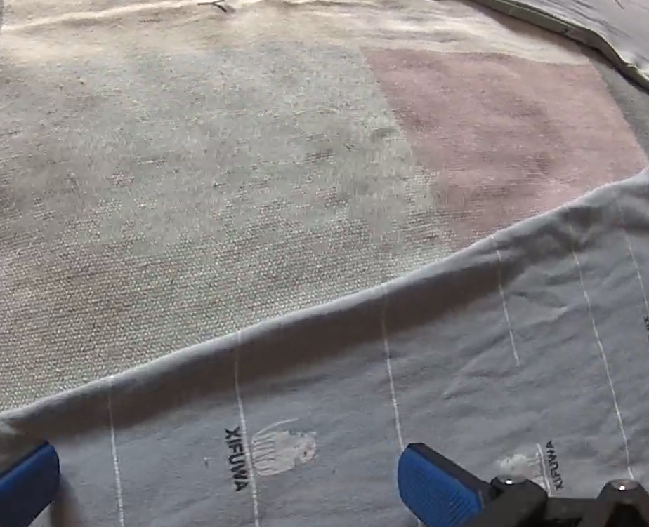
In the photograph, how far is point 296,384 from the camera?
0.537 ft

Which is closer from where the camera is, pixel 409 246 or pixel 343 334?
pixel 343 334

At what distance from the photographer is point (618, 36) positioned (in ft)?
1.083

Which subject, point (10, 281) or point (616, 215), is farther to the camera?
point (616, 215)

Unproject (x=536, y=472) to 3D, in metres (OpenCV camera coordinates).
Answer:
(0.080, 0.072, 0.169)

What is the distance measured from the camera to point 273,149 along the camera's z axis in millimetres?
203

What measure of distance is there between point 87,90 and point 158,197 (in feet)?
0.210

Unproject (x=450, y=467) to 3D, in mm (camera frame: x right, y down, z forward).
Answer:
(33, 49, 120)

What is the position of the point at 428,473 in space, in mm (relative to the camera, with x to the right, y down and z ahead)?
(27, 51, 122)

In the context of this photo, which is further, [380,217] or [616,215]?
[616,215]

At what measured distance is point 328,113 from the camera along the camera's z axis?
0.218 meters

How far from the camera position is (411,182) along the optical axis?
0.213m

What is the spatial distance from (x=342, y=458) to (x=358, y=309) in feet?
0.164

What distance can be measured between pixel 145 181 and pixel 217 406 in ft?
0.285

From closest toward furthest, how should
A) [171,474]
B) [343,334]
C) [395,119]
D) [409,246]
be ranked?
1. [171,474]
2. [343,334]
3. [409,246]
4. [395,119]

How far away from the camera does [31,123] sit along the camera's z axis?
7.19 inches

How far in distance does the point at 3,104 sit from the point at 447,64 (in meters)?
0.214

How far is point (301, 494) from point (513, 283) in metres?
0.115

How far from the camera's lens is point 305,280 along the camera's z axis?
0.182 metres

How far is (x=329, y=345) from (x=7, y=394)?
107mm

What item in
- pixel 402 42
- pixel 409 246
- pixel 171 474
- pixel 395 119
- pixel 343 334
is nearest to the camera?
pixel 171 474

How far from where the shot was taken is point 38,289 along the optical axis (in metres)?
0.157

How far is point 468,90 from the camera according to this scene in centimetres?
25.1
